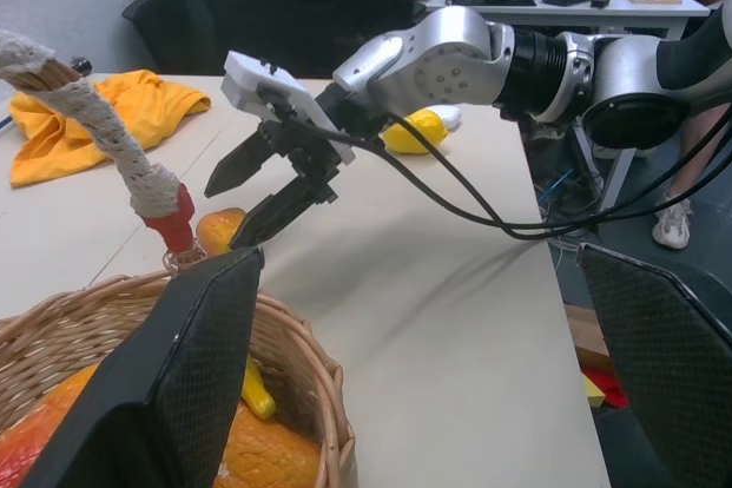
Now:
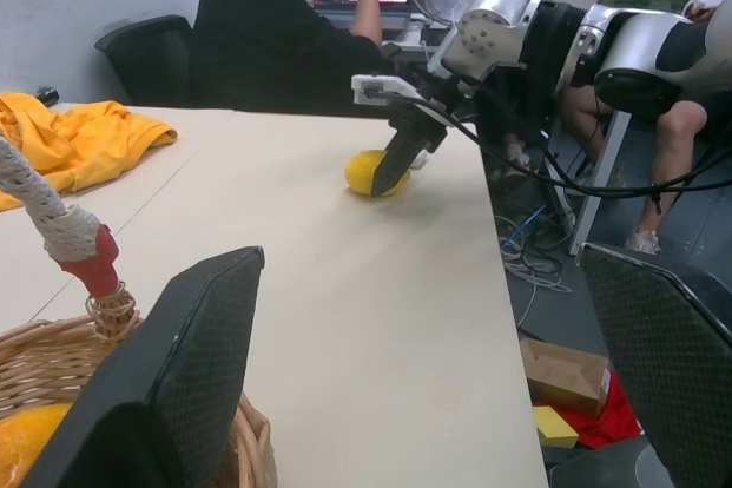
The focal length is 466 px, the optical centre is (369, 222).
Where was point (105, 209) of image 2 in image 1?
hidden
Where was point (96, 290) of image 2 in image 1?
[174, 246]
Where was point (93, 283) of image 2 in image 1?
[173, 239]
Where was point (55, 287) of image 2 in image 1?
[111, 250]
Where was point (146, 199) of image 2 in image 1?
[187, 166]
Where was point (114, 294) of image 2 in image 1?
[190, 250]
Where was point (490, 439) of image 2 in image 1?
[538, 387]
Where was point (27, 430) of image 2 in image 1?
hidden
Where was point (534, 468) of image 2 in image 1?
[582, 414]
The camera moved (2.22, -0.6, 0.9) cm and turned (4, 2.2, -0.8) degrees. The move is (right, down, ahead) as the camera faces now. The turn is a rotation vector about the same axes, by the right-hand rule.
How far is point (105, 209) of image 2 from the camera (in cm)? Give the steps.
Same point in image 1: hidden, so can't triangulate
Depth ≈ 52.6 cm
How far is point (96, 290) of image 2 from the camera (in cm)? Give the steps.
Same point in image 1: (174, 246)
Lens distortion: small
With the camera's turn undone = (174, 246) rotated by (-4, -2.2, 0.8) degrees = (151, 277)
Parallax in x = 151 - 96 = 55 px
Pixels from centre = 151 - 369 = -218 px
Depth = (focal length * move right - pixels from centre * move ahead) / parallax = (466 * 2.22 - (-218) * 0.9) / 55 = (1034.52 - (-196.2)) / 55 = 1230.72 / 55 = 22.4 cm
